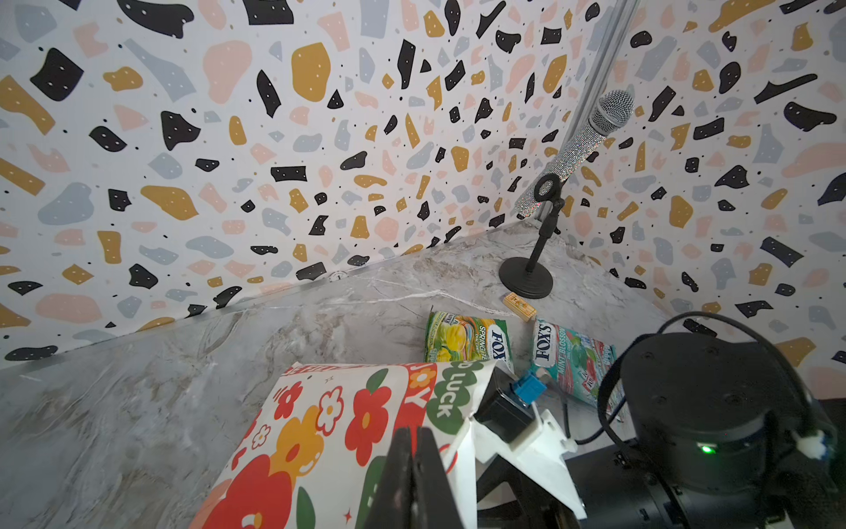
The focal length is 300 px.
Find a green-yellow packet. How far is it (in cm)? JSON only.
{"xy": [461, 338], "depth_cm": 47.3}
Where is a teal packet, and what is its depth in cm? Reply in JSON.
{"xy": [572, 362], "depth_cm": 46.8}
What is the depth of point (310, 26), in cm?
37.6
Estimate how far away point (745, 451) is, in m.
0.137
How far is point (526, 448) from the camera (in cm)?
18.4
